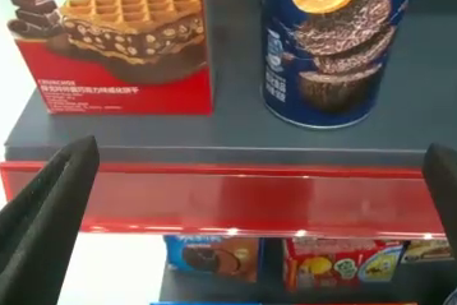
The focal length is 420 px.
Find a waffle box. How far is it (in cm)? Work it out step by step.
Pixel: (101, 0)
Opposite edges: (7, 29), (203, 29)
Size in pixels = 203 − 7 = 196 px
Actual size ≈ 9.5 cm
Distance = focal length × actual size ÷ size in pixels = 420 × 9.5 ÷ 196 = 20.4 cm
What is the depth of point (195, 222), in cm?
22.9
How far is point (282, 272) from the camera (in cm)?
58.4
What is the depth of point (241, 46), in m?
0.28
